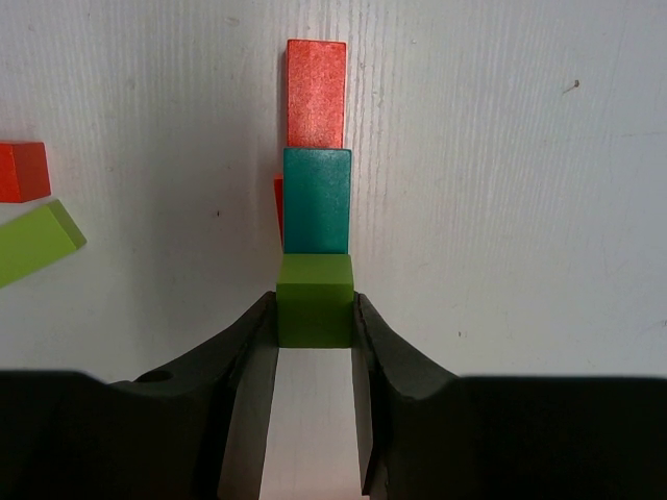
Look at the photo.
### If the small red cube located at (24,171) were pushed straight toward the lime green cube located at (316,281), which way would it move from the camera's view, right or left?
Right.

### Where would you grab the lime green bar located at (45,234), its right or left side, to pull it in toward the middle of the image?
Right.

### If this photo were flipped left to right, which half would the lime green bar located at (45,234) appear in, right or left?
Right.

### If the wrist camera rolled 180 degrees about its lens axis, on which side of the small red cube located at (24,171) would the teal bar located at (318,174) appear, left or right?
Left.

